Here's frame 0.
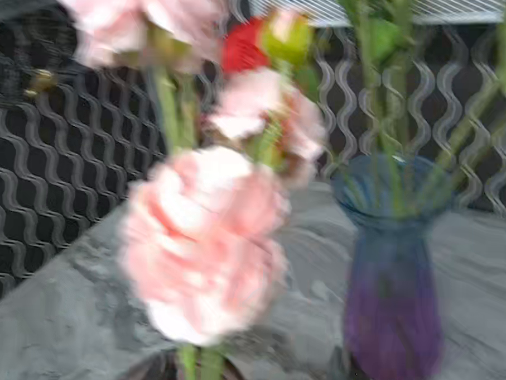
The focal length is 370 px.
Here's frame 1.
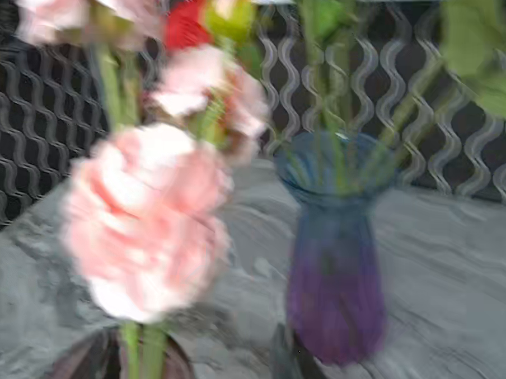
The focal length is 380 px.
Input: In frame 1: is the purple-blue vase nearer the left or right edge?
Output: right
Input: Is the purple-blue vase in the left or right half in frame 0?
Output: right
